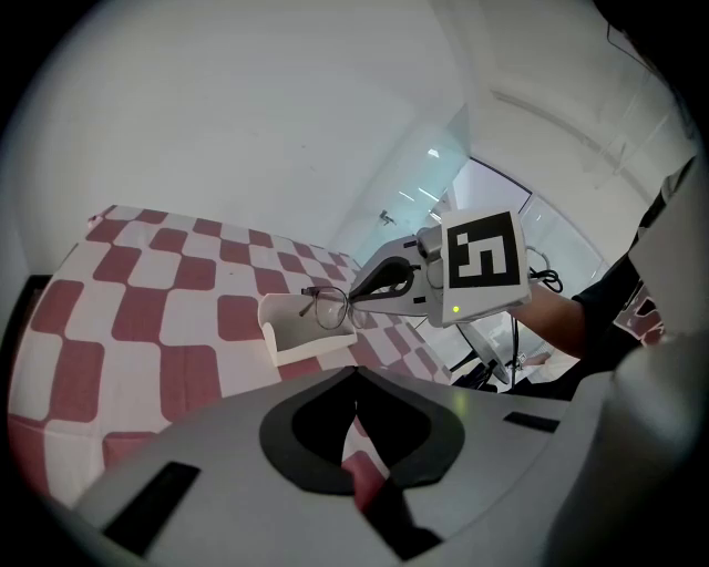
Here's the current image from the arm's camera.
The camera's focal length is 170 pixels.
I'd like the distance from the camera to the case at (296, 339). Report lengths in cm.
The case at (296, 339) is at a depth of 24.9 centimeters.
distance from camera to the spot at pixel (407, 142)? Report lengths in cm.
The spot at pixel (407, 142) is at a depth of 107.9 centimeters.
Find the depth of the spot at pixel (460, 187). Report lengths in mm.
From the lens, the spot at pixel (460, 187) is about 2349 millimeters away.
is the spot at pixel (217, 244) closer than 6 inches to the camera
Nope.
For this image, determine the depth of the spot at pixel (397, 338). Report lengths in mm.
The camera sees the spot at pixel (397, 338) at a depth of 429 millimeters.
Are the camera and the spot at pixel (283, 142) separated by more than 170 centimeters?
Nope.
